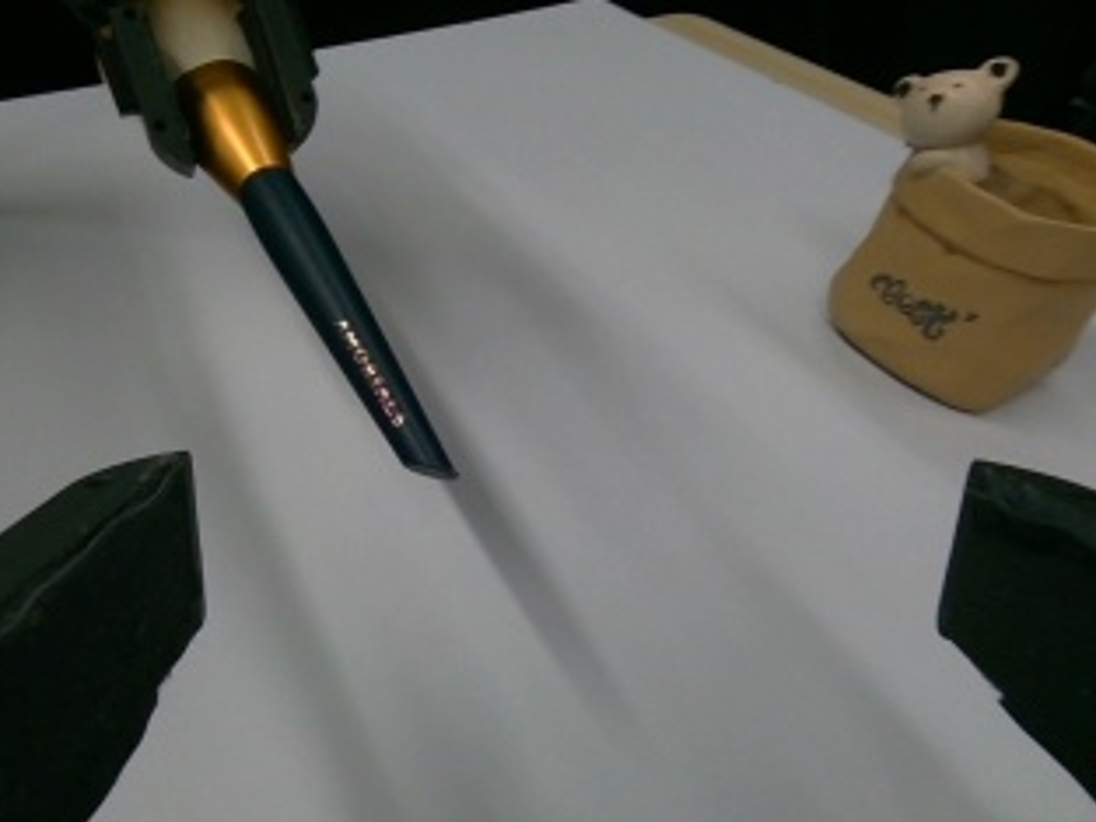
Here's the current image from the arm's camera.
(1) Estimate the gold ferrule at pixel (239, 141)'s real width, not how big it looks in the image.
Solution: My estimate is 0.8 inches.
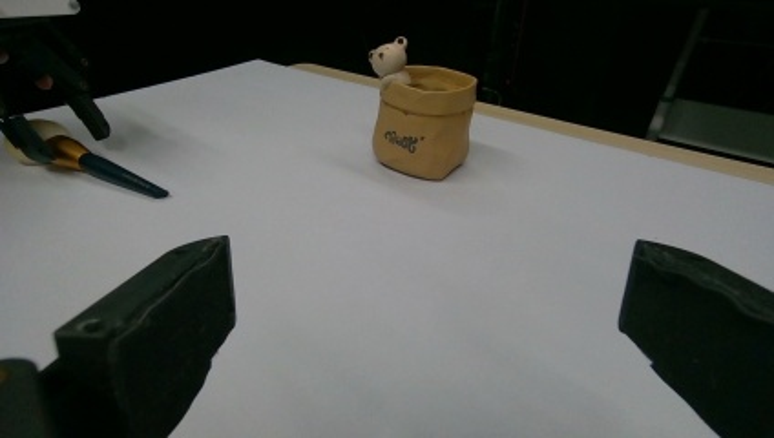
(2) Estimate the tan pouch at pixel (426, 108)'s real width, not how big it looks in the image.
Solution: My estimate is 3.0 inches.
